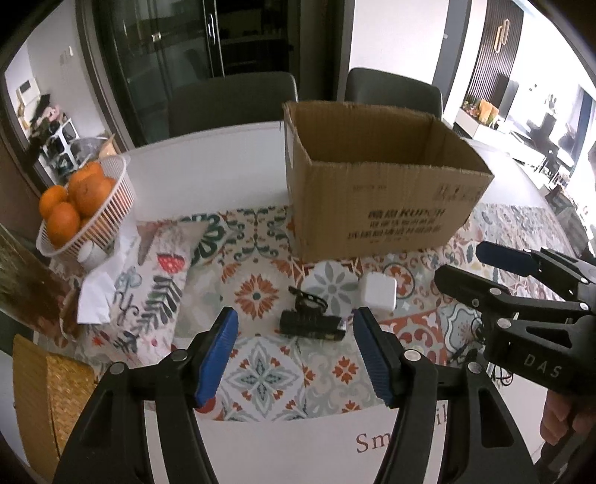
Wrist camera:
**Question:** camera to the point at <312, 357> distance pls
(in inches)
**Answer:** 9.2 inches

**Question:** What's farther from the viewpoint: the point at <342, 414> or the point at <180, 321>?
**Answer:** The point at <180, 321>

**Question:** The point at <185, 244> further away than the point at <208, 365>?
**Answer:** Yes

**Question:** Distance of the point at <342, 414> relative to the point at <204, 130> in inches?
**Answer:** 26.4 inches

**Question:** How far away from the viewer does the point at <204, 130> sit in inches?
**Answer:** 20.6 inches

